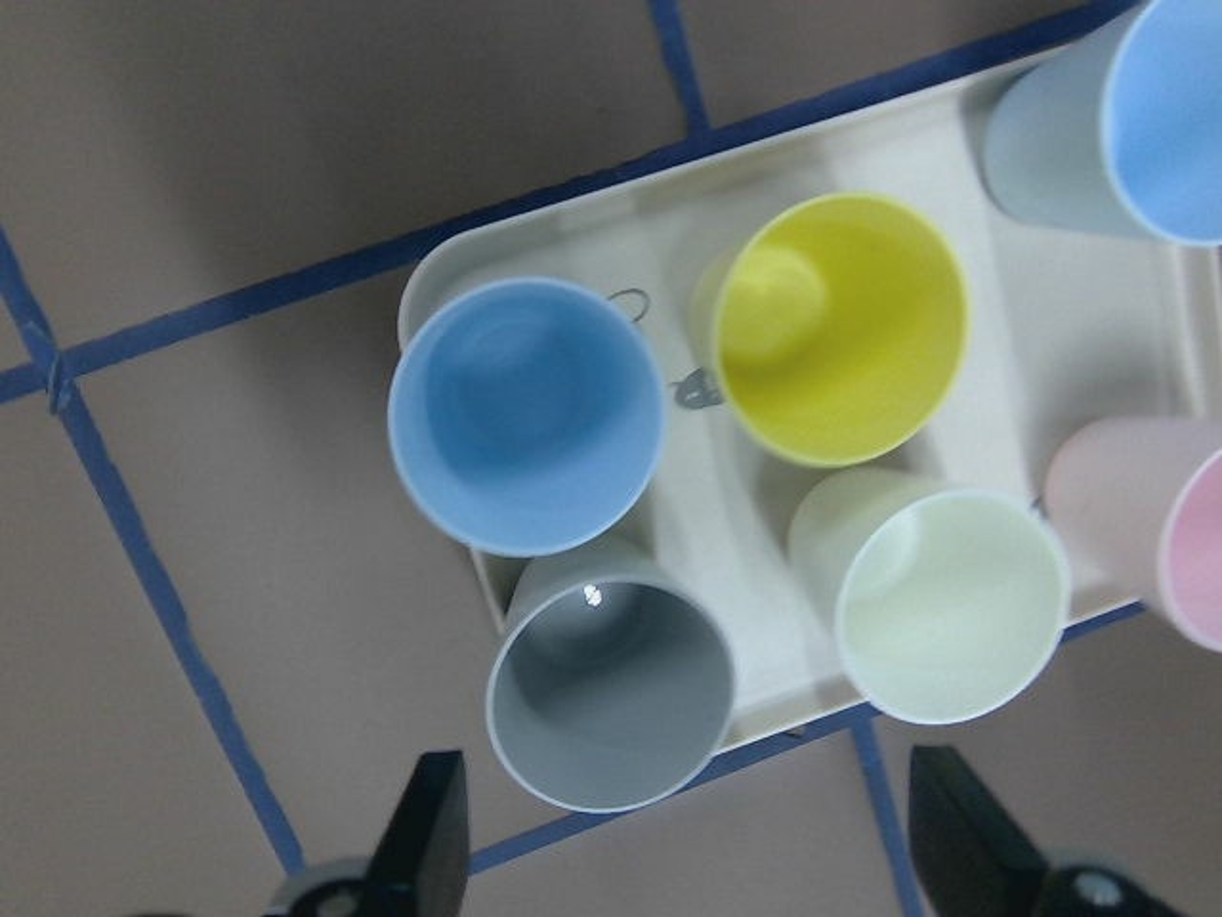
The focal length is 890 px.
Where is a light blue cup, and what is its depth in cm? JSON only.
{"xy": [527, 392], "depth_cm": 31.7}
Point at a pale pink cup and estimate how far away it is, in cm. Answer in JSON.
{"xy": [1135, 482], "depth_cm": 30.0}
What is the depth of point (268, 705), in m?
0.334
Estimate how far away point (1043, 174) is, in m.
0.284
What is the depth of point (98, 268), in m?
0.295
